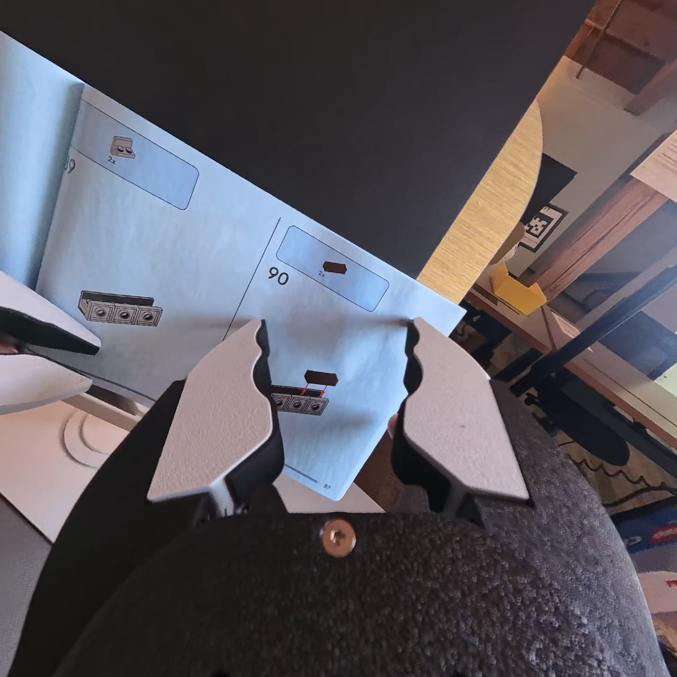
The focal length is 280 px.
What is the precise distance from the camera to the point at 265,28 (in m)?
0.103

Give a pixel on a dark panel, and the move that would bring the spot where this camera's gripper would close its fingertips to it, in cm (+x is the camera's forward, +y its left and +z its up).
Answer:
(366, 110), offset (-3.4, -1.1, 8.1)

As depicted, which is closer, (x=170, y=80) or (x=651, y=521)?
(x=170, y=80)

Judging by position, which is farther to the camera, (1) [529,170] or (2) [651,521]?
(2) [651,521]

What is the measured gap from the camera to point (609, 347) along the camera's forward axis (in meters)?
1.700

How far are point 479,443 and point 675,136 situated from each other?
7.974 ft

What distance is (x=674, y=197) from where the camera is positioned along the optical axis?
1.520 meters

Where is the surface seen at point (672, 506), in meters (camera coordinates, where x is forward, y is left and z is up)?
(0.180, -0.212, -0.107)

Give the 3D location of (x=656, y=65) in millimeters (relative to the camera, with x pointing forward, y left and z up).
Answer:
(3740, -4190, 3596)

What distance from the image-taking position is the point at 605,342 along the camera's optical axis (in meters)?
1.705

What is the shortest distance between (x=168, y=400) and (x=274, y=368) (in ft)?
0.208

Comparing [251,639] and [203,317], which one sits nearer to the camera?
[251,639]

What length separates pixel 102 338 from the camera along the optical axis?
13.8 cm

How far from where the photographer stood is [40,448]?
24.4cm

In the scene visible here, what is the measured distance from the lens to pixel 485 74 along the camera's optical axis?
0.107m

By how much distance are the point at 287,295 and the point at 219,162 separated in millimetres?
61

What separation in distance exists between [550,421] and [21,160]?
7.232 ft

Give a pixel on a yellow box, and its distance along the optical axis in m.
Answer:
[520, 293], 1.323 m

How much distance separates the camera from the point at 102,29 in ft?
0.355
